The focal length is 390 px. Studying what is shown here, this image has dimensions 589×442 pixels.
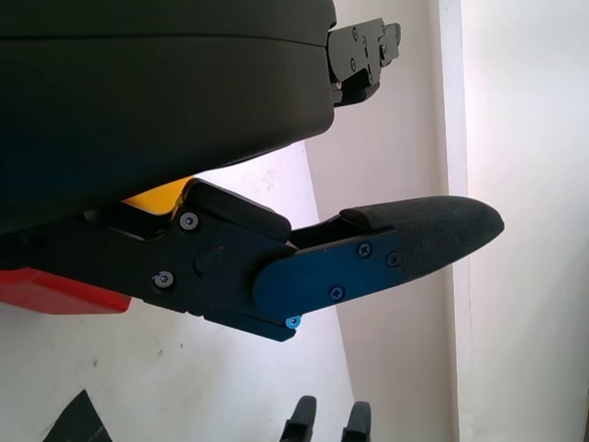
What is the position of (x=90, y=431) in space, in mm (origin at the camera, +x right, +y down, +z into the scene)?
(-97, 101, 189)

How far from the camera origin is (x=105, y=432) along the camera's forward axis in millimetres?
197

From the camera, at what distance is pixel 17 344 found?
161 millimetres

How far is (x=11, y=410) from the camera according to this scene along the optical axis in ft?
0.51

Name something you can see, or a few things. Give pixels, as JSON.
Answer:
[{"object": "red block", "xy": [49, 288]}, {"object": "yellow block", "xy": [158, 194]}]

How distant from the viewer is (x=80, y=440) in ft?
0.60

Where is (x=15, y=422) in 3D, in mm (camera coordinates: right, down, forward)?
(-111, 80, 158)

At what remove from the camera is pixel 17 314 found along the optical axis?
6.41 inches

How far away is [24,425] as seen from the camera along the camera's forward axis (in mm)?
161

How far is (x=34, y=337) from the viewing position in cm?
16.9

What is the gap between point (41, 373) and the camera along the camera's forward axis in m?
0.17
